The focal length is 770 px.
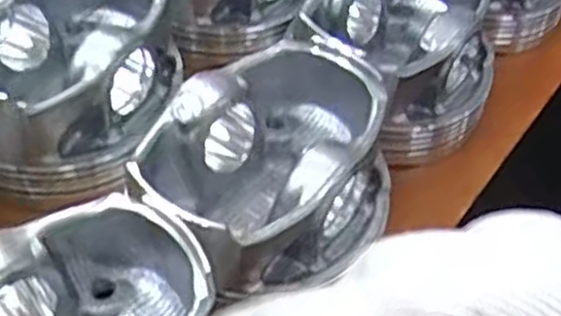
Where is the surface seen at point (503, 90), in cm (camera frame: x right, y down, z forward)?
(9.1, -2.7, 30.8)

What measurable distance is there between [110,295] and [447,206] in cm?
12.2

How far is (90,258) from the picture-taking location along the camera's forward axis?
22.0 cm

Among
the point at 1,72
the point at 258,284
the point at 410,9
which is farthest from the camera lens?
the point at 410,9

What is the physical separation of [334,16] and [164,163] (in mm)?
89

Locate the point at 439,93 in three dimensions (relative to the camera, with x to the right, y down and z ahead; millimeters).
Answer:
(57, -23, 271)

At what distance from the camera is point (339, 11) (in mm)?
278

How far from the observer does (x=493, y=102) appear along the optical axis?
303mm

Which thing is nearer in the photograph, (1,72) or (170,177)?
(170,177)

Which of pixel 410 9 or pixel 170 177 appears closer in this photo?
pixel 170 177

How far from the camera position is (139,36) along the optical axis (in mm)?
251

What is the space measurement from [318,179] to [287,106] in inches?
2.18

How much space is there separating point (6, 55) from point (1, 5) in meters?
0.023

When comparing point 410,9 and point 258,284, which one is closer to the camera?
point 258,284

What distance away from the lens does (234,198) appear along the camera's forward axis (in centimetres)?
25.5

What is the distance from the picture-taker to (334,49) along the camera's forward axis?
0.246 m

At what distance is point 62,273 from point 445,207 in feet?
0.441

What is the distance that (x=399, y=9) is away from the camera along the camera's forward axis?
30.9 cm

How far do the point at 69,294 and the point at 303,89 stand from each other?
10.0cm

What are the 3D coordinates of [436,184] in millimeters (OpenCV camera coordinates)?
(58, 10, 285)

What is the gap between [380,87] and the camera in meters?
0.238

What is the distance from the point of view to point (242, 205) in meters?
0.255

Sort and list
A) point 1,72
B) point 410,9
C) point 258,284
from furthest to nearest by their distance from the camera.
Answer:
point 410,9
point 1,72
point 258,284
